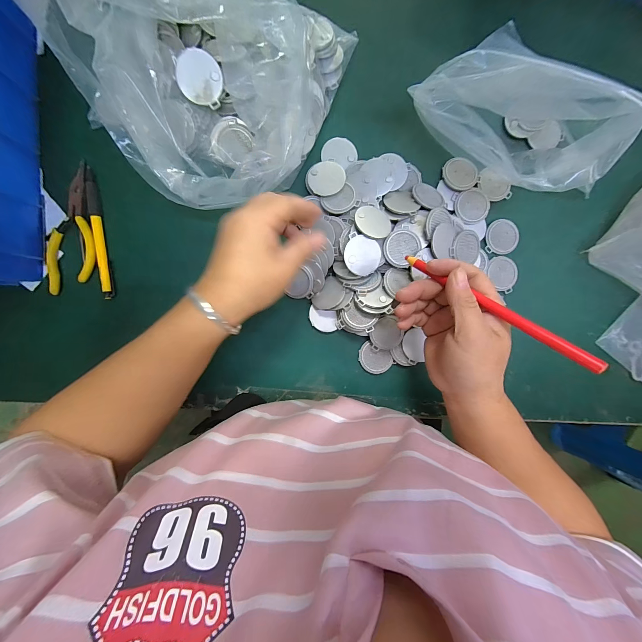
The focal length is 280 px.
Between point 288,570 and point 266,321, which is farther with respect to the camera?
point 266,321

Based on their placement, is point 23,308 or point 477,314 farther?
point 23,308

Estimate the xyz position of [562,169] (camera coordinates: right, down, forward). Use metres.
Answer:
(0.226, -0.142, 0.258)

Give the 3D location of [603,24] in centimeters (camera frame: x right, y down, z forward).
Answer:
(33.3, -35.0, 32.5)

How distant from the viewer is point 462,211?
323 millimetres

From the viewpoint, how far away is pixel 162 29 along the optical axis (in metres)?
0.265

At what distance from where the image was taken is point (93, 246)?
298mm

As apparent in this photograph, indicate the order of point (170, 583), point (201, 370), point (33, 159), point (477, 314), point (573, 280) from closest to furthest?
point (170, 583) < point (477, 314) < point (201, 370) < point (33, 159) < point (573, 280)

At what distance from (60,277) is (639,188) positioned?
0.673 metres

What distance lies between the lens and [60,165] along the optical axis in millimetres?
292

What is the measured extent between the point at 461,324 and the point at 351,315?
0.381ft

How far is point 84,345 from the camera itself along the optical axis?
0.314 metres

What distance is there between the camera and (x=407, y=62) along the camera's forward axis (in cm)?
32.2

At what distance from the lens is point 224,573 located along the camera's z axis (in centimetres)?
13.4

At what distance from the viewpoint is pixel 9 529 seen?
0.134m

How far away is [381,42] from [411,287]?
0.303 metres

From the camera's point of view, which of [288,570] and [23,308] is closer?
[288,570]

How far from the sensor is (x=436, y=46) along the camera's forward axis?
0.323 m

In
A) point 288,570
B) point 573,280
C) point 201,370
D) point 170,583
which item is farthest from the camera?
point 573,280

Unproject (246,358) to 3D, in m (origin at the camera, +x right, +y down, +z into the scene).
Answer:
(-0.085, 0.043, 0.316)

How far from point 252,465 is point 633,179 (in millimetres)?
527

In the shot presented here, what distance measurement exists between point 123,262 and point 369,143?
310 millimetres

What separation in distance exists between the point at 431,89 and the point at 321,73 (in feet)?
0.379
